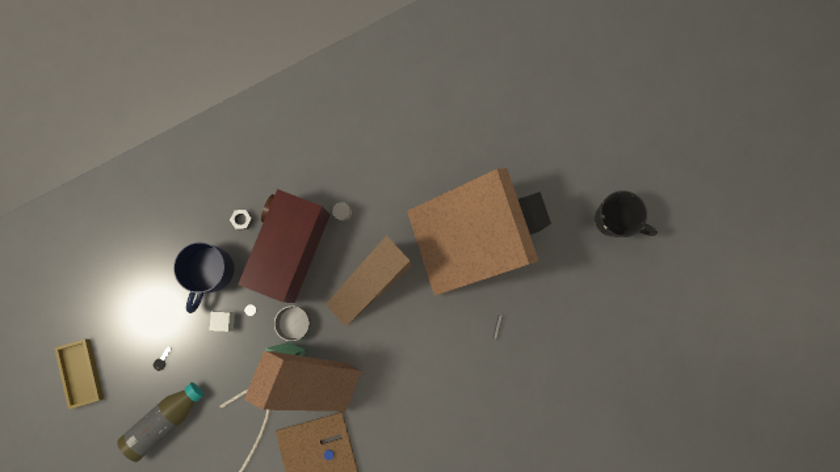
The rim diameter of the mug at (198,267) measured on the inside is 3.1 inches.
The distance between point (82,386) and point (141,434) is 5.8 inches.
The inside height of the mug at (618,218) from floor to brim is 2.3 inches.
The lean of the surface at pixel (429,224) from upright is 47 deg.
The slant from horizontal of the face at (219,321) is 0 deg.
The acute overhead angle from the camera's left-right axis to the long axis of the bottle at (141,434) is 42 deg.
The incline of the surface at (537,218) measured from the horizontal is 1 deg.
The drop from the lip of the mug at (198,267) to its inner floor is 2.4 inches.
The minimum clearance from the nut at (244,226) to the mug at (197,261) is 1.6 inches.
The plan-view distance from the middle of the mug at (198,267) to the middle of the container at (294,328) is 6.7 inches.
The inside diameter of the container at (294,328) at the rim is 2.1 inches.
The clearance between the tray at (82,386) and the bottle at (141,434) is 2.8 inches.
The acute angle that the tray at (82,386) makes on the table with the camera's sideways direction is 74 deg.
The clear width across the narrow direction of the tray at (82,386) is 1.7 inches.
